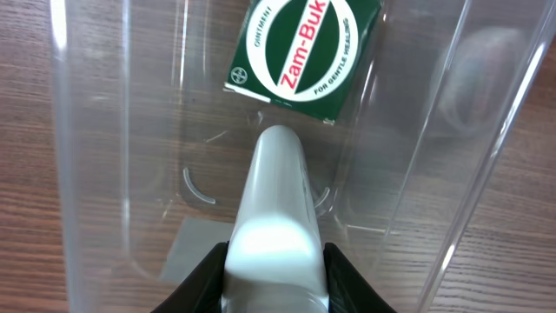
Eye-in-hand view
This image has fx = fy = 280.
Which has the larger depth value, the point at [422, 16] or the point at [84, 271]? Answer in a sentence. Answer: It's the point at [84, 271].
Please compute the straight-line distance between the point at [422, 16] and the point at [192, 183]. Give it in m. Answer in a sentence. Answer: That's roughly 0.180 m.
From the point at [502, 198], how far is the point at [84, 271]? Give it in m. Tell me briefly. Answer: Straight line: 0.318 m.
What's the distance to the point at [308, 292] from the camera position? Give it in m. Tell me briefly. Answer: About 0.078 m.
Which is the more distant of the point at [502, 198] and the point at [446, 64]? Answer in a sentence. Answer: I think the point at [502, 198].
Depth to the point at [192, 183], please. Give it in m. Tell me briefly. Answer: Around 0.191 m.
